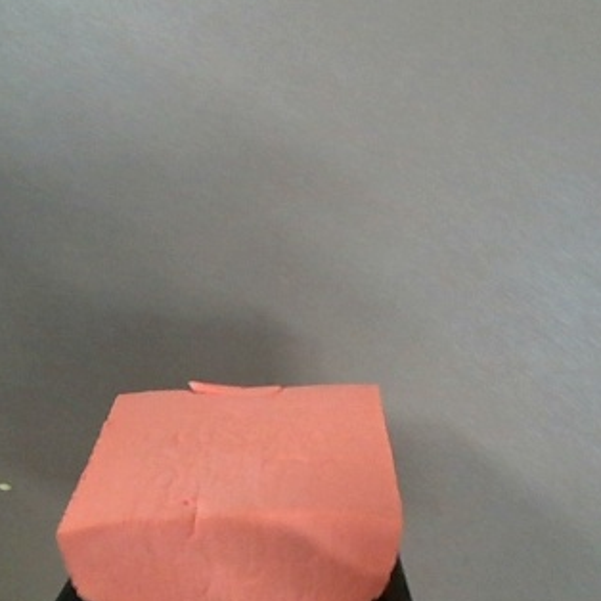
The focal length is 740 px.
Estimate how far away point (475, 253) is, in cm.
21.9
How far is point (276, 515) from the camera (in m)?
0.13
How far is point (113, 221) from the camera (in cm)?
22.9
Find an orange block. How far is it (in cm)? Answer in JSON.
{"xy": [230, 534], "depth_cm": 13.0}
